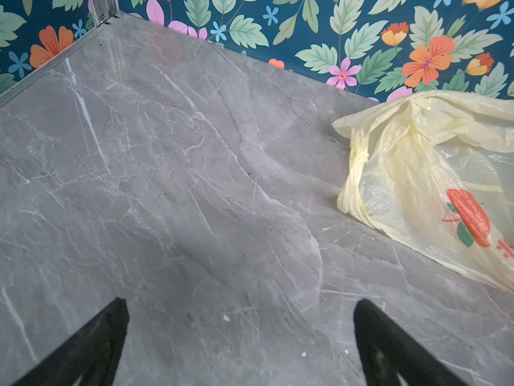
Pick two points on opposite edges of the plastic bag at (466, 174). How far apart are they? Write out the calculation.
True size ≈ 19.7 cm
Opposite edges: (452, 270), (478, 94)
Size in pixels = √((478 − 452)² + (270 − 94)²) = 178 px
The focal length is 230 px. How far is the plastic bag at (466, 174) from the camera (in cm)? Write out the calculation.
Depth = focal length × true size / size in pixels = 230 × 19.7 / 178 = 25.5 cm
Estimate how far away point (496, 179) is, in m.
0.388
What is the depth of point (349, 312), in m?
0.218
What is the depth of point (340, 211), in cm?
28.3
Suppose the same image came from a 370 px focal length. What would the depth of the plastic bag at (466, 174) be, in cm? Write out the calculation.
Depth = focal length × true size / size in pixels = 370 × 19.7 / 178 = 40.9 cm
